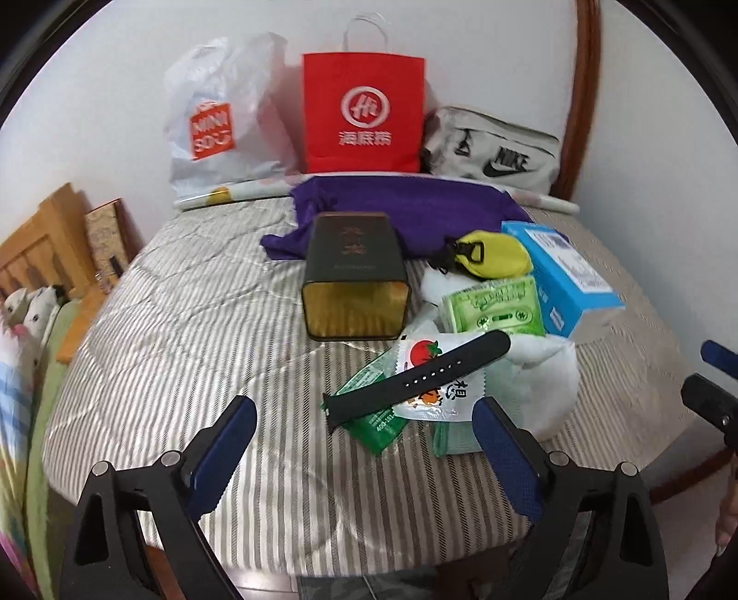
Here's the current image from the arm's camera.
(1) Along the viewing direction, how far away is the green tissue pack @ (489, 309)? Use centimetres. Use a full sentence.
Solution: From where the picture was taken, the green tissue pack @ (489, 309) is about 19.2cm away.
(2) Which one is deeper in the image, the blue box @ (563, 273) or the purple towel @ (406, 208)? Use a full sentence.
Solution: Comparing the purple towel @ (406, 208) with the blue box @ (563, 273), the object at greater depth is the purple towel.
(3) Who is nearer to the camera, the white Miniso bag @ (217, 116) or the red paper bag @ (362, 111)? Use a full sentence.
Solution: In this photo, of the white Miniso bag @ (217, 116) and the red paper bag @ (362, 111), the one closer to the camera is the white Miniso bag.
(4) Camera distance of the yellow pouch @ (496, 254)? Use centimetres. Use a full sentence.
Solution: The distance from the camera to the yellow pouch @ (496, 254) is 20.5cm.
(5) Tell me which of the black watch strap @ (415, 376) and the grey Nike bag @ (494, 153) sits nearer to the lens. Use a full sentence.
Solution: Of the black watch strap @ (415, 376) and the grey Nike bag @ (494, 153), the camera is closer to the black watch strap.
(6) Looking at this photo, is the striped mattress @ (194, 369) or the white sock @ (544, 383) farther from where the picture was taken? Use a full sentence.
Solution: Measured from the camera, the farther of the striped mattress @ (194, 369) and the white sock @ (544, 383) is the striped mattress.
